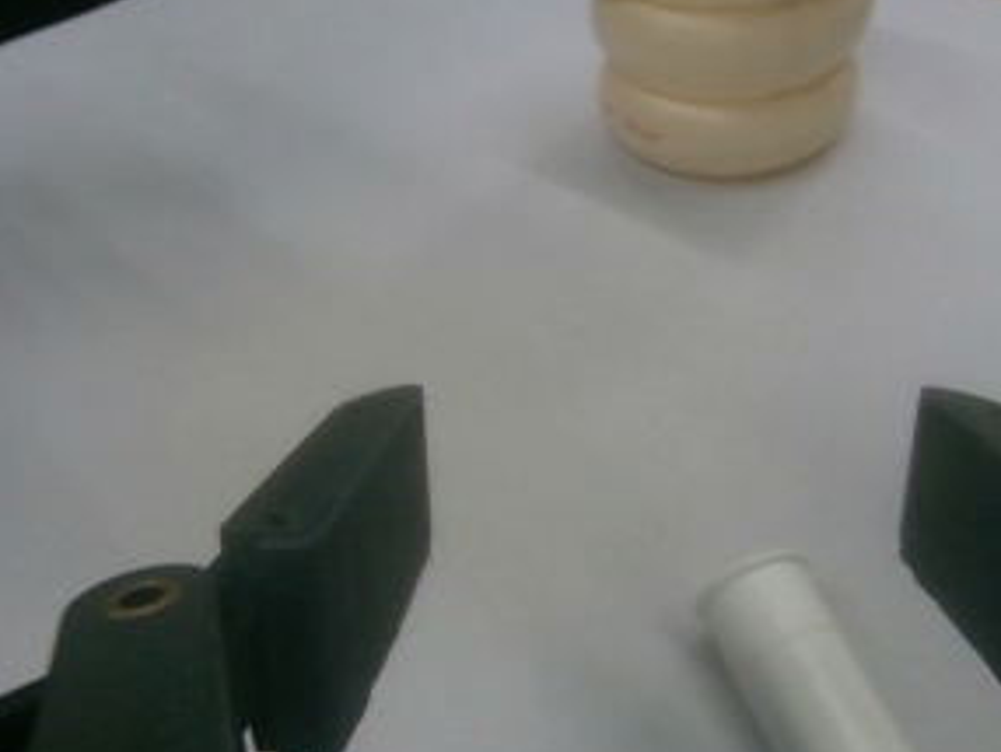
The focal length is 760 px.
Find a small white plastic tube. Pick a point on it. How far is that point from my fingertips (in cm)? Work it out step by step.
Where the fingertips would meet: pixel (657, 425), depth ≈ 11.2 cm
Small white plastic tube: pixel (813, 701), depth ≈ 14.3 cm
Ahead = object depth − fingertip depth = 14.3 − 11.2 = 3.1 cm
Right of the fingertips ≈ 3.2 cm
Down from the fingertips ≈ 5.4 cm
Total distance = √(ahead² + right² + down²) = √(3.1² + 3.2² + 5.4²) = 7.0 cm
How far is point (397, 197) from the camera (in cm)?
31.0
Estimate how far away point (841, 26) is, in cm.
26.0
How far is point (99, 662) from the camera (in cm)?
5.7
